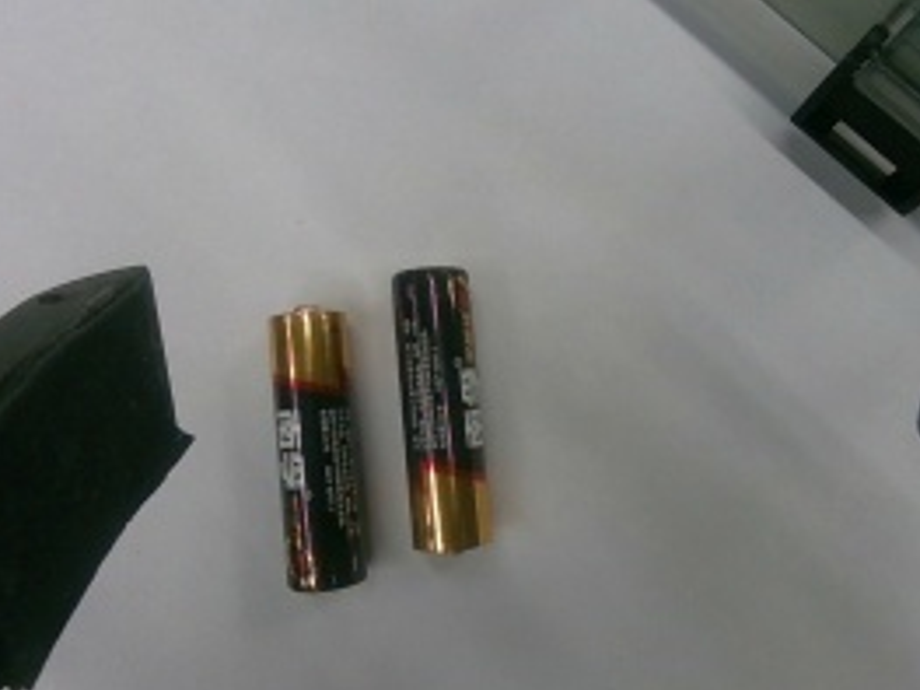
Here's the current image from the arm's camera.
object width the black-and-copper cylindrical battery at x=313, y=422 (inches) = 0.5
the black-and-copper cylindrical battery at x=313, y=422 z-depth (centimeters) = 13.3
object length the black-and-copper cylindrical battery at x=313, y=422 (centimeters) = 4.9
